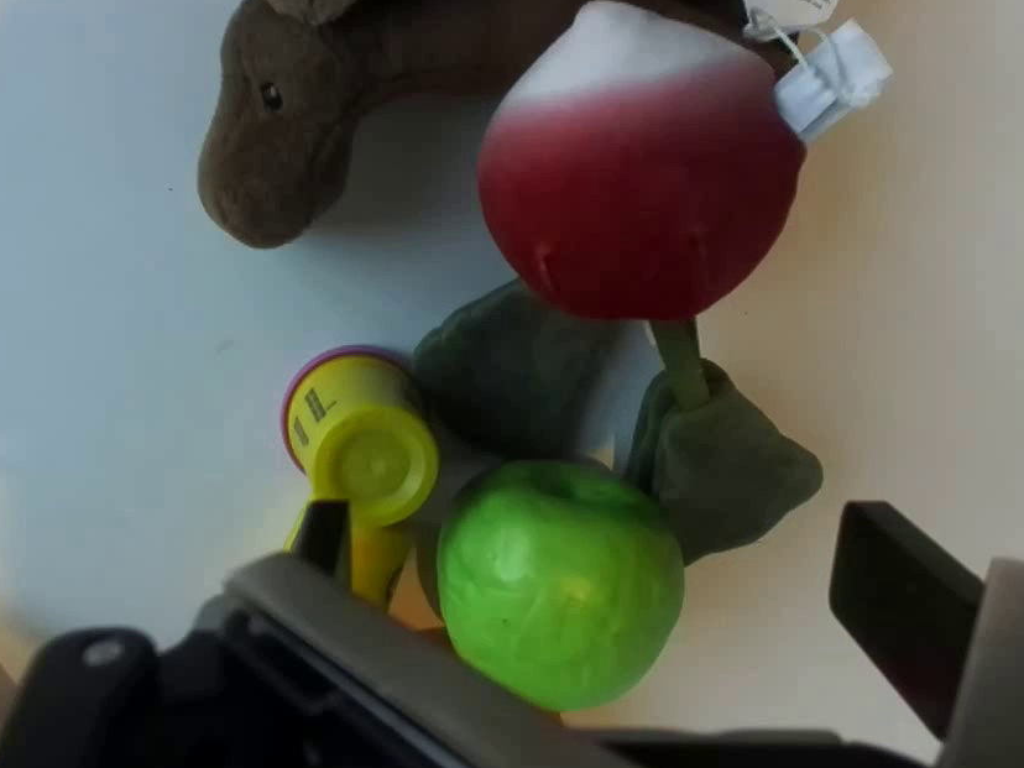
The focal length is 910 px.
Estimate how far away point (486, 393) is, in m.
0.31
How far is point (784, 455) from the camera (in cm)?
27.8
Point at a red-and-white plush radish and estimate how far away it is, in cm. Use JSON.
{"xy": [638, 189], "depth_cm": 23.5}
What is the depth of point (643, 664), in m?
0.26
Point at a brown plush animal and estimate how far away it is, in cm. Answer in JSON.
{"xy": [280, 140], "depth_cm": 24.0}
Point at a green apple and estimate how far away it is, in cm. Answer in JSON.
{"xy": [559, 585], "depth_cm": 25.1}
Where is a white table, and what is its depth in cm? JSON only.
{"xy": [991, 265], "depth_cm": 34.1}
